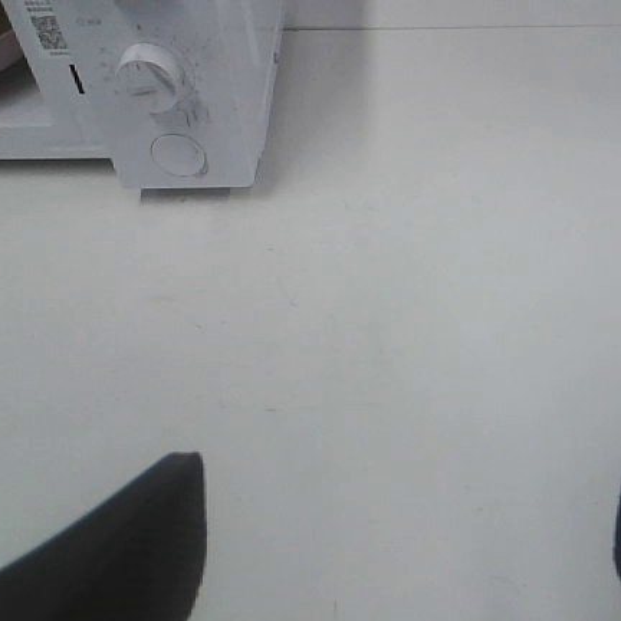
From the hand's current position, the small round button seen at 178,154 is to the left.
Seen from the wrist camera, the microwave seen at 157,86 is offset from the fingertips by 14.5 centimetres to the left.
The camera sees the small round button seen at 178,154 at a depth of 48.8 centimetres.
